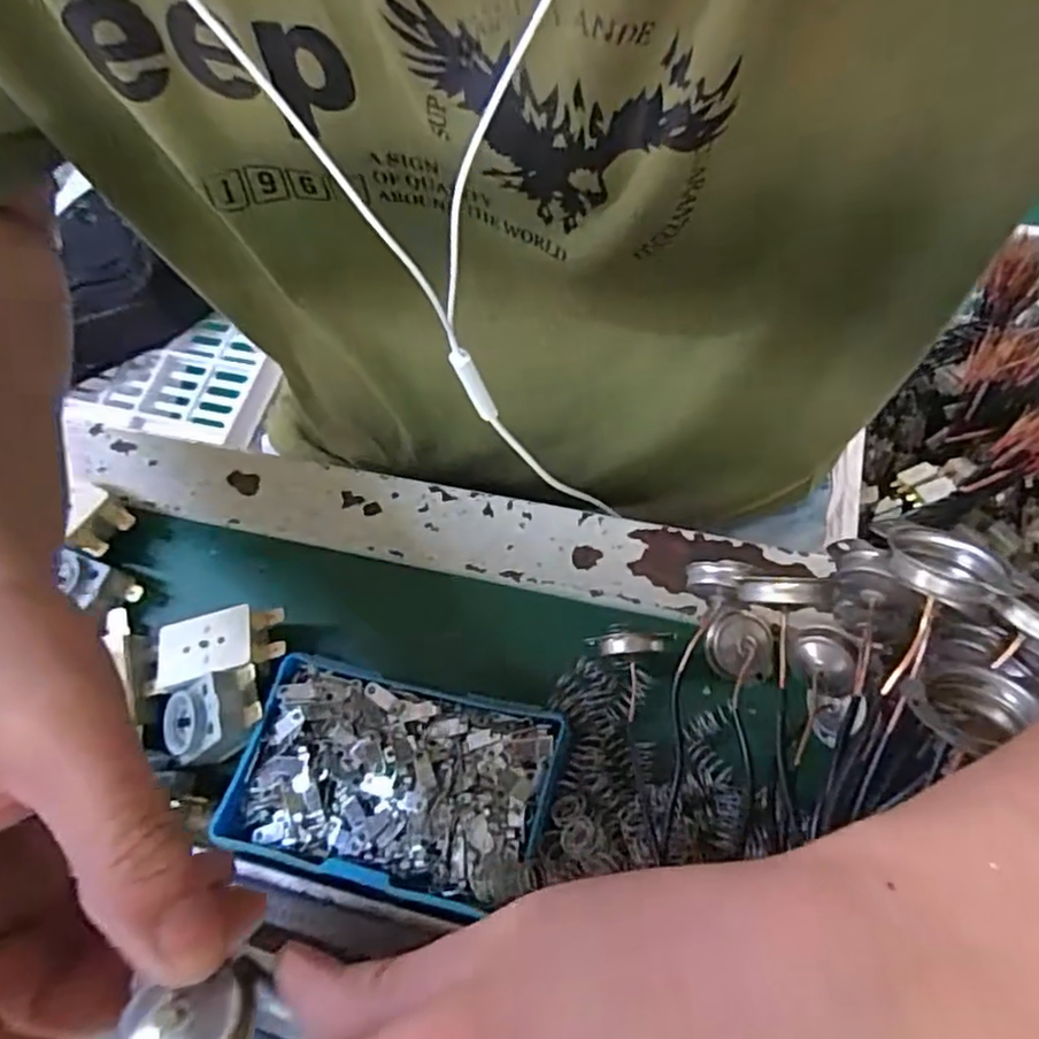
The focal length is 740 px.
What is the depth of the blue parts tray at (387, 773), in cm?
27.1
